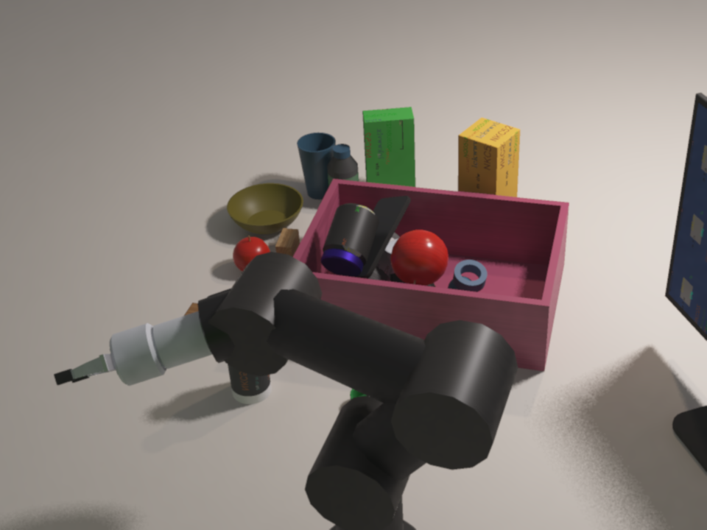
The bowl at (265, 207) is how far from the camera? Round it. Write numbers in words. Answer: One hundred ninety-one centimetres.
Between the box at (389, 146) and the surface at (421, 326), what's closest to the camera? Answer: The surface at (421, 326).
Which is the more distant of the surface at (333, 175) and the surface at (303, 57)? Answer: The surface at (303, 57).
In this picture, how far from the camera is the surface at (35, 428)? Round it. Write numbers in words. Answer: One hundred fifty-one centimetres.
